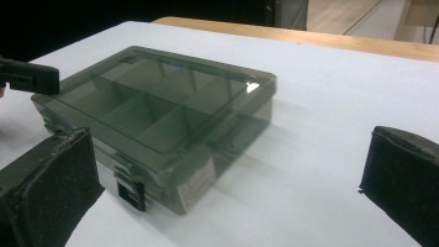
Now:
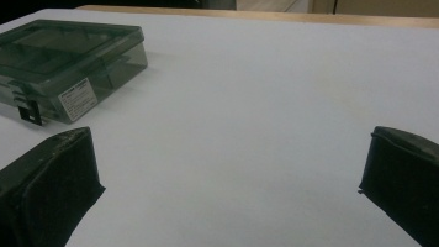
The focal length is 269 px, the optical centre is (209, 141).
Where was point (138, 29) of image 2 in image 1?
[271, 77]
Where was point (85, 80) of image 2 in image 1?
[208, 157]
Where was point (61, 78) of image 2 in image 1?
[184, 162]
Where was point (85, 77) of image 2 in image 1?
[209, 153]
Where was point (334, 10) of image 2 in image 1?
[436, 23]
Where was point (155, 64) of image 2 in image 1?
[281, 120]
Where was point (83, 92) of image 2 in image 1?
[203, 172]
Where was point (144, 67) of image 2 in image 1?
[268, 123]
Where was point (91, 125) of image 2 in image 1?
[214, 224]
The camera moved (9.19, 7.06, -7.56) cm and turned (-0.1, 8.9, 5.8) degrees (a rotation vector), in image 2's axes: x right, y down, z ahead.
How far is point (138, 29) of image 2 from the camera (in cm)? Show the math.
In image 1: (271, 77)
Lens distortion: small
Corrected for the turn = (271, 77) rotated by (0.1, -8.9, -5.8) degrees = (222, 74)
Shift in x = 222 - 138 = 84 px
Pixels from centre = 222 - 209 = 13 px
Depth = (focal length · move right - pixels from centre · move ahead) / shift = (269 · 9.19 - 13 · (-7.56)) / 84 = (2472.11 - (-98.28)) / 84 = 2570.39 / 84 = 30.6 cm
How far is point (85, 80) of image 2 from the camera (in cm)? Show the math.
In image 1: (208, 157)
Lens distortion: small
Corrected for the turn = (208, 157) rotated by (0.1, -8.9, -5.8) degrees = (168, 159)
Shift in x = 168 - 85 = 83 px
Pixels from centre = 168 - 209 = -41 px
Depth = (focal length · move right - pixels from centre · move ahead) / shift = (269 · 9.19 - (-41) · (-7.56)) / 83 = (2472.11 - 309.96) / 83 = 2162.15 / 83 = 26.1 cm
